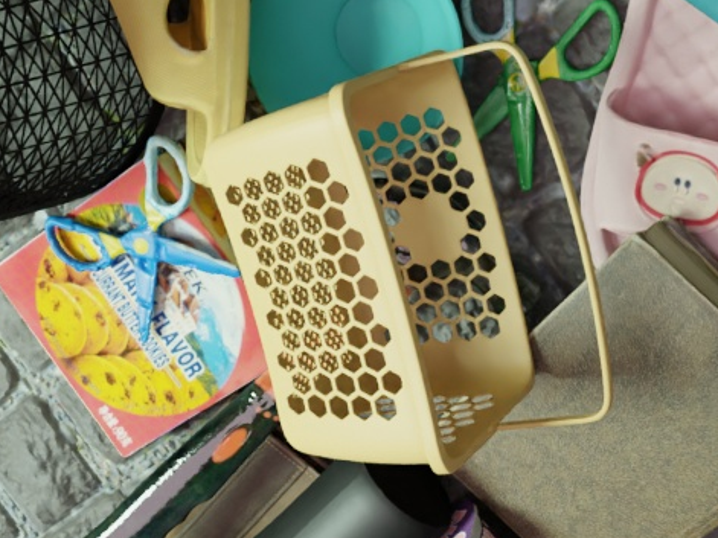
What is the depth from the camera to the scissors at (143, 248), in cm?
79.9
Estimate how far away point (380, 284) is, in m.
0.610
